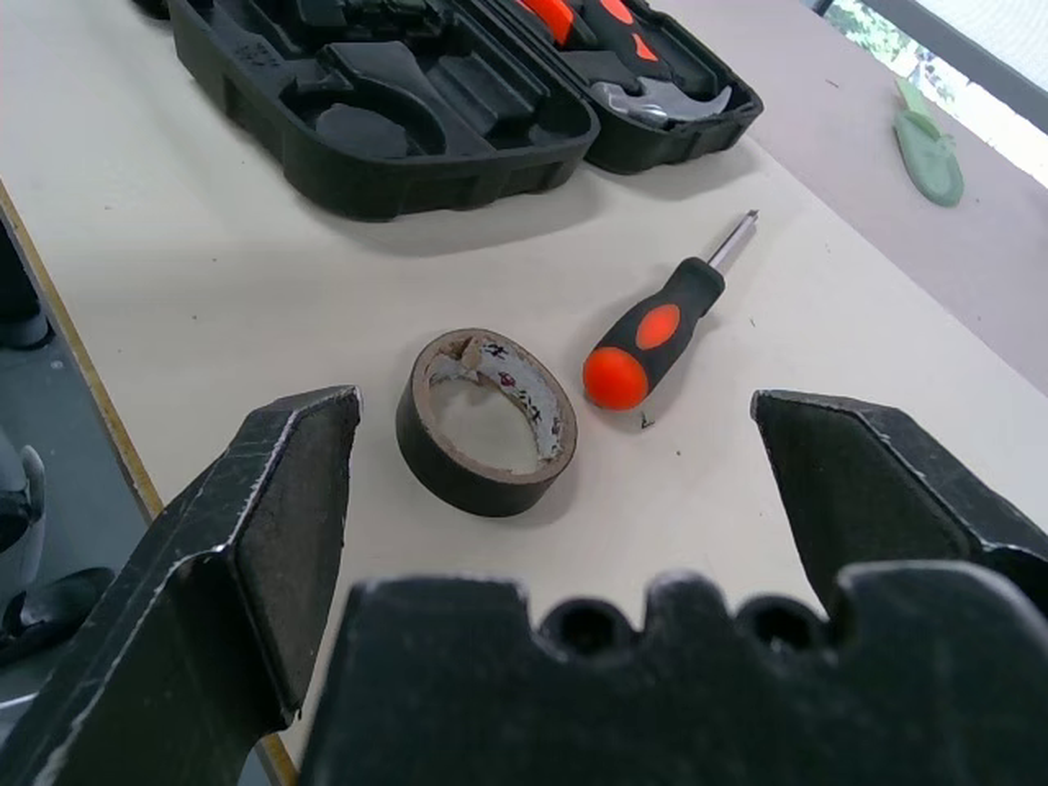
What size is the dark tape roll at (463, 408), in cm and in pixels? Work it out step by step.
Actual size ≈ 5.1 cm
Edges: (415, 367), (551, 483)
Size in pixels = sqrt((551 - 415)^2 + (483 - 367)^2) = 179 px
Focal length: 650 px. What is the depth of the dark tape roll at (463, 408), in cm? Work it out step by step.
Depth = focal length * actual size / size in pixels = 650 * 5.1 / 179 = 18.5 cm
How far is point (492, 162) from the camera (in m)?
0.24
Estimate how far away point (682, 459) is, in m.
0.22
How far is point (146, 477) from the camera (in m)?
0.15
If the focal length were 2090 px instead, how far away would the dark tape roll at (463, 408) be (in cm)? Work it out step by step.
Depth = focal length * actual size / size in pixels = 2090 * 5.1 / 179 = 59.5 cm
